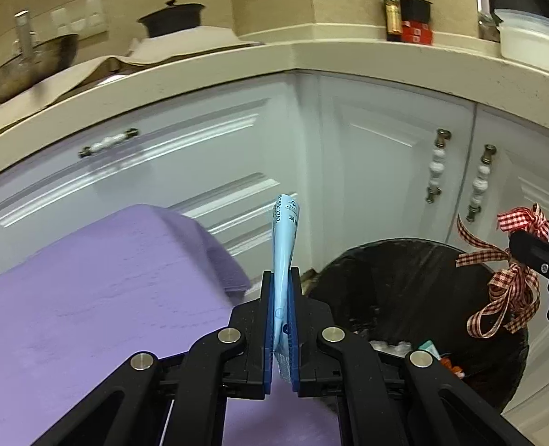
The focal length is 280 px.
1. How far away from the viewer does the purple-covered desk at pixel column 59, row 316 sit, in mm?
Approximately 212 mm.
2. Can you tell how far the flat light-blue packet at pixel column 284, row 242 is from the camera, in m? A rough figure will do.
Maybe 0.13 m.
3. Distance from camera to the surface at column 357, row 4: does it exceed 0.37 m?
yes
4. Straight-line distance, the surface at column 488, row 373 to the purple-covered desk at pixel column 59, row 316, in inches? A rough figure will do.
Around 19 in.
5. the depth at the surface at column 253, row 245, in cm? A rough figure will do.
Approximately 75 cm.
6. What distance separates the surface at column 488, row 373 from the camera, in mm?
Estimated at 230 mm.
